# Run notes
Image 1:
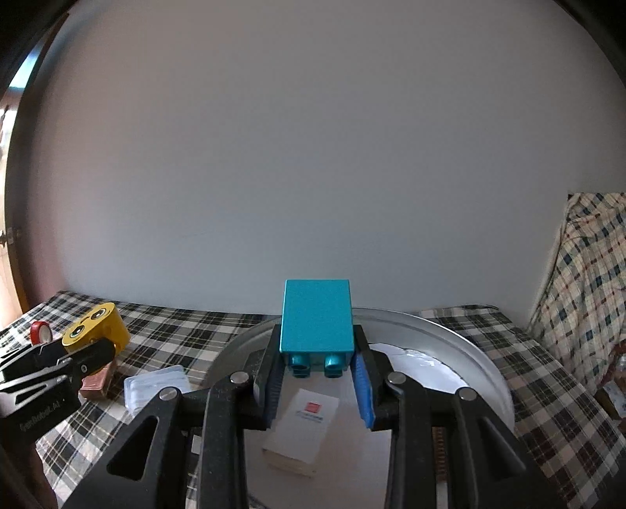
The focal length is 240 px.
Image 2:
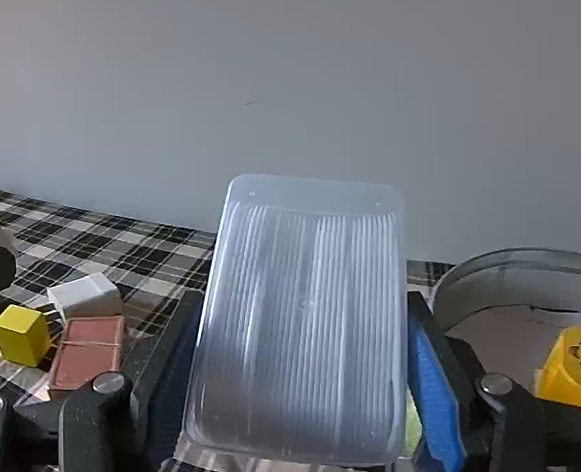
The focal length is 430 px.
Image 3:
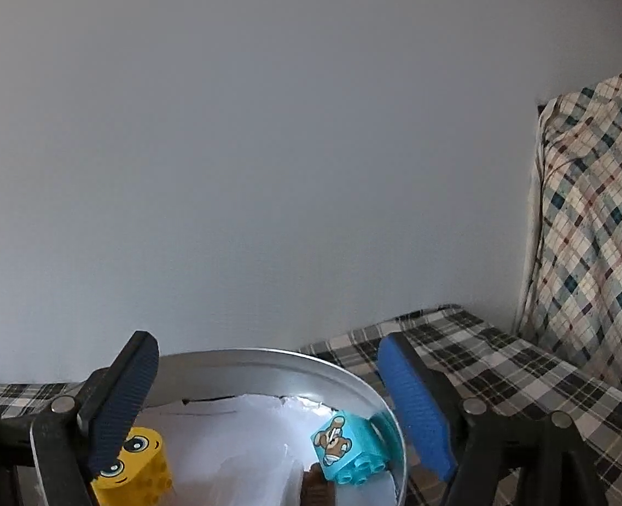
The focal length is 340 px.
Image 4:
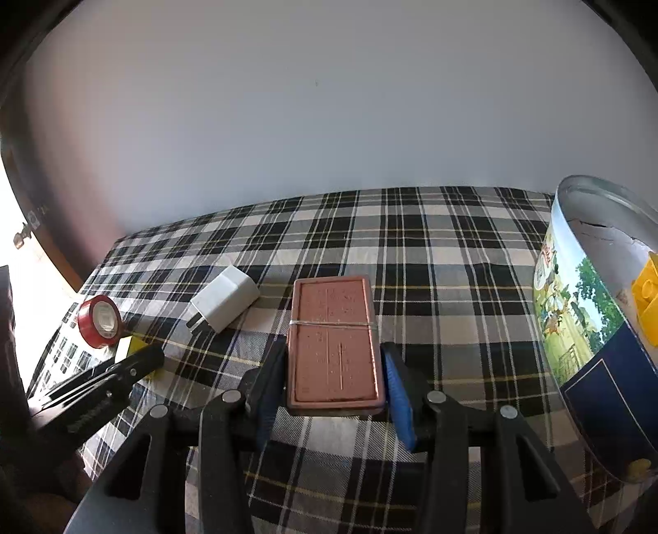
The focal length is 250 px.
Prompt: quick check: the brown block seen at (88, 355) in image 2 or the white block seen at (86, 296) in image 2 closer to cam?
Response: brown block

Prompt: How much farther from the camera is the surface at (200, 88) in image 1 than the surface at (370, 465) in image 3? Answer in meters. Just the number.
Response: 0.118

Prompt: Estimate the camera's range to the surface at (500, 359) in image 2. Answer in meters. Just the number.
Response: 0.261

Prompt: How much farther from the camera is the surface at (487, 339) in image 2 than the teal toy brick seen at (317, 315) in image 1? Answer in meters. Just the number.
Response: 0.174

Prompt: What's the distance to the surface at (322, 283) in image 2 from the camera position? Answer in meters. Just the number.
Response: 0.111

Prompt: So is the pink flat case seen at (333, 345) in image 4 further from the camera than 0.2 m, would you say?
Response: Nope

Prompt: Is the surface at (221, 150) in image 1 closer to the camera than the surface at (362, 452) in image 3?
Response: Nope

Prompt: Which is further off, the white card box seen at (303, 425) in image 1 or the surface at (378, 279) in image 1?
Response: surface at (378, 279) in image 1

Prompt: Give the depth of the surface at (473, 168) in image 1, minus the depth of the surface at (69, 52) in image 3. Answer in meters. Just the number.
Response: 0.055

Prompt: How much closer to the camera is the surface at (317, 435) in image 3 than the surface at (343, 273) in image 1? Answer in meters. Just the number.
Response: 0.189

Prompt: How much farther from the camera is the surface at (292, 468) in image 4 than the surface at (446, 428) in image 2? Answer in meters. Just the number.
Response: 0.029

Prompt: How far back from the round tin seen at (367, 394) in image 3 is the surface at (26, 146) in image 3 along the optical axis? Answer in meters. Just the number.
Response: 0.073

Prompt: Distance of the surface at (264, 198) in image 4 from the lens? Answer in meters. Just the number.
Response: 0.320

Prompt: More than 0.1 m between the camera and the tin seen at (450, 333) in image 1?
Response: Yep

